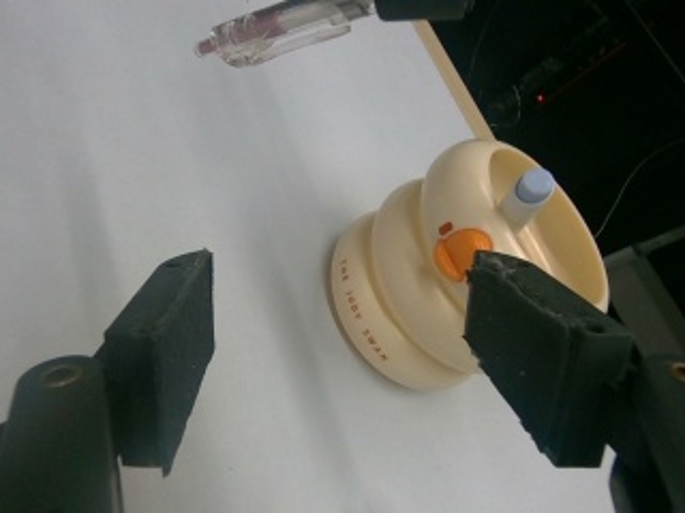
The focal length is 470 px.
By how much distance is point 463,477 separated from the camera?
0.802 ft

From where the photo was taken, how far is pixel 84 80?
0.685 ft

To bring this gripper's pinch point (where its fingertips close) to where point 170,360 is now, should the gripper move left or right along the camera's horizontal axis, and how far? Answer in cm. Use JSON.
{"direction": "left", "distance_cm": 2.4}

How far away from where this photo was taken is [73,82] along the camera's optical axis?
20.5cm

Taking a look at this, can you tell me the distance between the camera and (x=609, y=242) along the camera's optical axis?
157.5cm

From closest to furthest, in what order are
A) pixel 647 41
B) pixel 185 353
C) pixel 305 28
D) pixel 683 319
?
1. pixel 185 353
2. pixel 305 28
3. pixel 647 41
4. pixel 683 319

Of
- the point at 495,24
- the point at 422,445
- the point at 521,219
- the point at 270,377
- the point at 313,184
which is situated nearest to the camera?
the point at 521,219

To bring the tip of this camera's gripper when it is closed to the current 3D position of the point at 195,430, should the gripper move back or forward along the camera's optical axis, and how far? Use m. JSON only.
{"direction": "forward", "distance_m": 0.057}

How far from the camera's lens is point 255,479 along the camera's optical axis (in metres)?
0.176

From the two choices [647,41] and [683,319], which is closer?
[647,41]

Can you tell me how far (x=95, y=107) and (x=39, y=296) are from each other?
0.320 feet

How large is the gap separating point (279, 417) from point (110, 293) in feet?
0.282

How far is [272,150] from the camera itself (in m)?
0.269

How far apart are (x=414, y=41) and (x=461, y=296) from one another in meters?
0.370

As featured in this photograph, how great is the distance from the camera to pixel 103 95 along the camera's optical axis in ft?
0.694

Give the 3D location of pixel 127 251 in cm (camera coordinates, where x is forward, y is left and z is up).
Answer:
(18.5, 8.9, 0.2)

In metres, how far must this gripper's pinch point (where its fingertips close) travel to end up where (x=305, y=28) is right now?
0.086

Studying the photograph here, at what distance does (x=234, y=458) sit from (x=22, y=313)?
0.093 meters

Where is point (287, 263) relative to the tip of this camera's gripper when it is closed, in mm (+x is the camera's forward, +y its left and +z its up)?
(124, 26, 4)

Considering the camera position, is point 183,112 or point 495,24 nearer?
point 183,112

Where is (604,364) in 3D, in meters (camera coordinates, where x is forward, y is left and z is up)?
(0.072, -0.038, -0.016)

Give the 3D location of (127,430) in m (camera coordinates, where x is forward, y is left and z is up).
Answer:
(0.065, 0.032, -0.026)

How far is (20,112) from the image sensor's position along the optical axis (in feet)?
0.595

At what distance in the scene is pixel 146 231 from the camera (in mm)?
194

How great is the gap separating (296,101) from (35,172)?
175mm

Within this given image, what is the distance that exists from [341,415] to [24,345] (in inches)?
5.26

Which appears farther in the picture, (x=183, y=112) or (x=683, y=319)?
(x=683, y=319)
